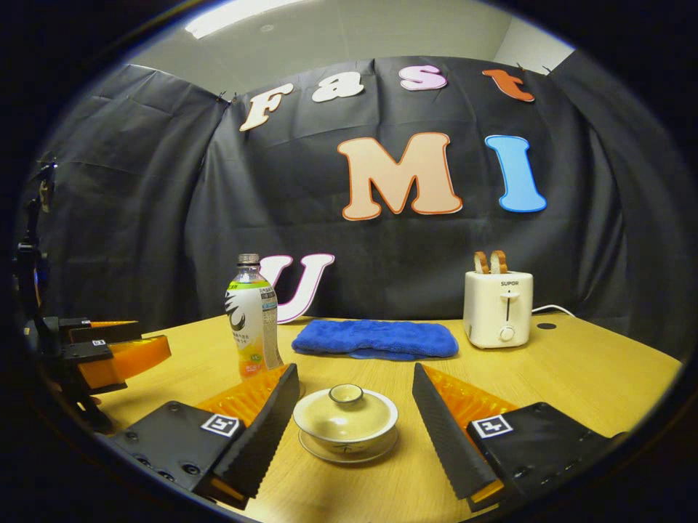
| the teacup at (346, 420) distance from viewpoint (millimeters) | 152 |
| camera-to-point at (273, 402) distance (millimeters) | 92 |
| the point at (494, 364) depth from viewpoint (millimeters) | 319 |
| the point at (419, 94) observed depth (millimeters) | 691 |
| line length the point at (419, 94) to the teacup at (346, 420) (millimeters) | 1109 |
| d_depth(the point at (312, 153), the point at (419, 139)) (millimeters) | 147 |
| nearest to cam (the point at (556, 230)|the point at (265, 249)) | point at (556, 230) |
| distance the point at (265, 249) to the point at (312, 153) (millimeters) | 482 |
